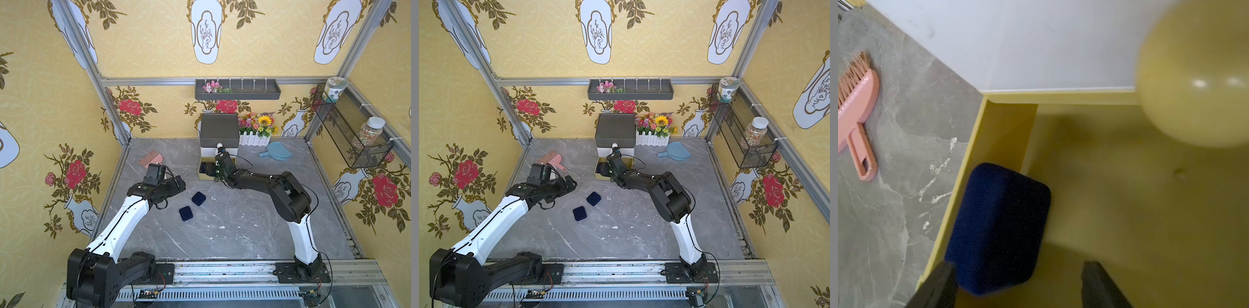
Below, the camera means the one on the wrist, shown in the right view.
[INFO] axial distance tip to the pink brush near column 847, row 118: 24.6 centimetres
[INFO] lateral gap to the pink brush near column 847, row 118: left by 22.0 centimetres
